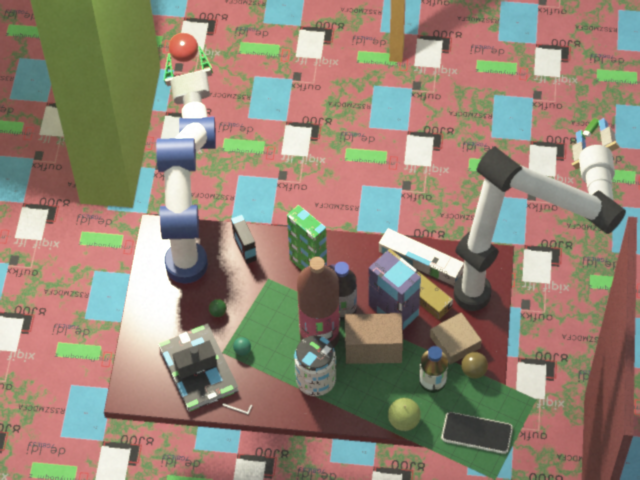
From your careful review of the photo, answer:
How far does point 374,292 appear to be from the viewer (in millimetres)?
3844

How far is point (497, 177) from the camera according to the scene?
11.569ft

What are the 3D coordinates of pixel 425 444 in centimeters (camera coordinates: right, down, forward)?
(22.5, 43.5, 373.7)

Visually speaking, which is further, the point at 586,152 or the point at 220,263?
the point at 220,263

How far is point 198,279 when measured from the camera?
12.985 ft

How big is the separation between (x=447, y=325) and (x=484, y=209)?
13.36 inches

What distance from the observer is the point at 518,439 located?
4.540 meters

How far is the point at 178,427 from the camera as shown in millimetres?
4575

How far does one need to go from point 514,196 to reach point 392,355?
1.246 metres

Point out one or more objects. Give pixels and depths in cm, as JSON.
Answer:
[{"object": "box", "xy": [195, 365], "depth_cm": 378.3}, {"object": "phone", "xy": [477, 432], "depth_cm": 374.0}]

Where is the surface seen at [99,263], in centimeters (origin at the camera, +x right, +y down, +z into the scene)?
(-60.8, 6.5, 484.2)

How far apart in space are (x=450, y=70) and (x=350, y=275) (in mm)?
1529

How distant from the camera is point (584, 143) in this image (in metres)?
3.803

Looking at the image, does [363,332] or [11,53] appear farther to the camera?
[11,53]

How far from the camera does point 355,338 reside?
3.772 m

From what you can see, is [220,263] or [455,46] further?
[455,46]

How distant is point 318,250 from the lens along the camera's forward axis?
12.641ft

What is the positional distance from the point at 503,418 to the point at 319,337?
0.434 meters
